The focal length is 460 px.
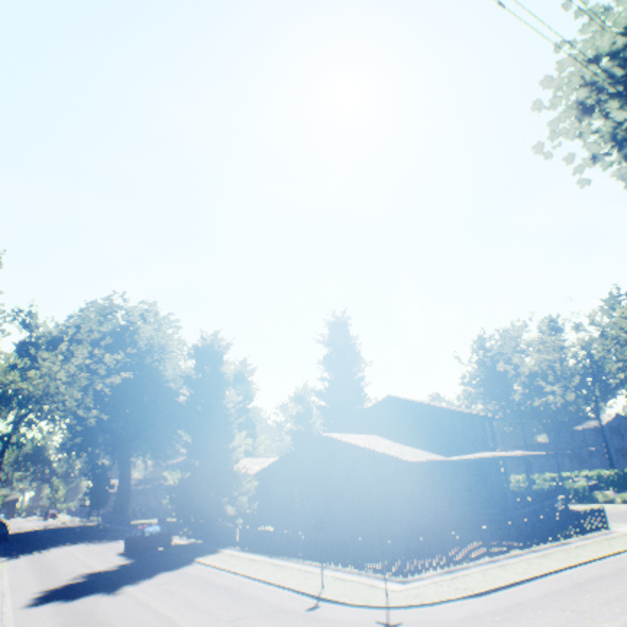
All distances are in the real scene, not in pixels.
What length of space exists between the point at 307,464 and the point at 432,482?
8.53 meters

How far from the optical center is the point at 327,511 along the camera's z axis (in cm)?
3011

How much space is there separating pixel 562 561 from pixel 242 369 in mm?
53342

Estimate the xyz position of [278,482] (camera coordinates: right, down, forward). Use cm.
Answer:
(-237, 1204, 3319)

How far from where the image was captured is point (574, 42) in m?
10.5

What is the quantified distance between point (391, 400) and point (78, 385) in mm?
25924

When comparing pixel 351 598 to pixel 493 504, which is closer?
pixel 351 598

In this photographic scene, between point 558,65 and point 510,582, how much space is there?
608 inches

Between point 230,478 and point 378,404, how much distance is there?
14.2 metres

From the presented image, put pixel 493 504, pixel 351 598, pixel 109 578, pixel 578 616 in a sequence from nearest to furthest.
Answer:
pixel 578 616, pixel 351 598, pixel 109 578, pixel 493 504

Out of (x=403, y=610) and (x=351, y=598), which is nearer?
(x=403, y=610)

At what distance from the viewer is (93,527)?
190 ft

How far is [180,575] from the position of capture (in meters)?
22.0

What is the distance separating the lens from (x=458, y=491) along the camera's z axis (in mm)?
34073

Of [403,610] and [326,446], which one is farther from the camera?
[326,446]

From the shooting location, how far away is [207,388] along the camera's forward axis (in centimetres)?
3652

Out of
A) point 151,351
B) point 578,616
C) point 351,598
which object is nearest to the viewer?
point 578,616

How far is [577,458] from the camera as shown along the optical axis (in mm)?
76923

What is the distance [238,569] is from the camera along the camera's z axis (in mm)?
21686

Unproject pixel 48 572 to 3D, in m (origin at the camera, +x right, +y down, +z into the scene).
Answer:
(-14.40, 14.17, 26.10)

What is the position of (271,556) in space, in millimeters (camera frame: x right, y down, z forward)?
(-2146, 12854, 24748)

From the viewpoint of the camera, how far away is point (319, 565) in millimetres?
21161

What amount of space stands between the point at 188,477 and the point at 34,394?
1304 cm
